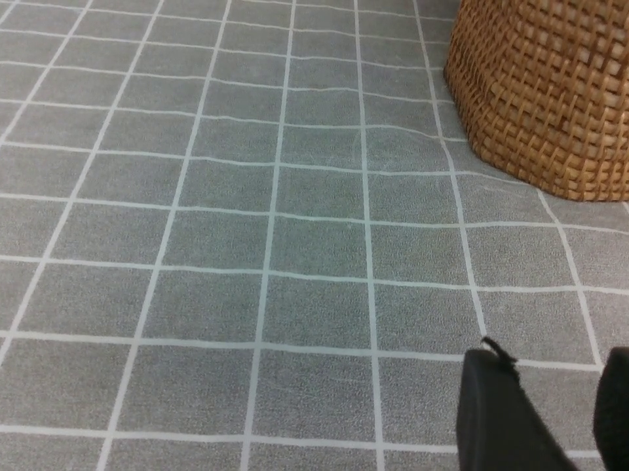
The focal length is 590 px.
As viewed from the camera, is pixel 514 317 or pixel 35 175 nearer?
pixel 514 317

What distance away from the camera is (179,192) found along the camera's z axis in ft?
0.960

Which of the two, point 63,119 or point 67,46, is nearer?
point 63,119

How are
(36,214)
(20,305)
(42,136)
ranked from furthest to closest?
(42,136) → (36,214) → (20,305)

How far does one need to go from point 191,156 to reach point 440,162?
0.136m

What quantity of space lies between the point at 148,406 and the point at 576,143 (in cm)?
23.4

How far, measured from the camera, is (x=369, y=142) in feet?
1.105

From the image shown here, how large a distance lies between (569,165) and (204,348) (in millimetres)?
205

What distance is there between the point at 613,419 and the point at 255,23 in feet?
1.255

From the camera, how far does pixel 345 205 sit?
0.975 ft

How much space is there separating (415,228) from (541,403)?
0.100m

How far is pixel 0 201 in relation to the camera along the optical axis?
0.909 feet

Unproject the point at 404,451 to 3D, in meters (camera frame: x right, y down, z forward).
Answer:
(0.032, 0.076, 0.207)

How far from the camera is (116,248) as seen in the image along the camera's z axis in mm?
263

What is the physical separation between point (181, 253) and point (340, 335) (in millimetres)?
81

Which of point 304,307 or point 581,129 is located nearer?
point 304,307

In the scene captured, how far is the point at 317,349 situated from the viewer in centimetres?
23.3

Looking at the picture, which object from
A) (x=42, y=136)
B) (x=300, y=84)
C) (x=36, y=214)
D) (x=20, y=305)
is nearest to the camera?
(x=20, y=305)

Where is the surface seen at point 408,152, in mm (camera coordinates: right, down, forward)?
(53, -47, 334)

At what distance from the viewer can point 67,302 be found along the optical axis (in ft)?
0.786

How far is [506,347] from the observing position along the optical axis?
243mm

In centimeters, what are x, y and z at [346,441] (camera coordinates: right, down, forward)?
(1.1, 7.3, 20.7)

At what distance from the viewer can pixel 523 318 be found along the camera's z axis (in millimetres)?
254
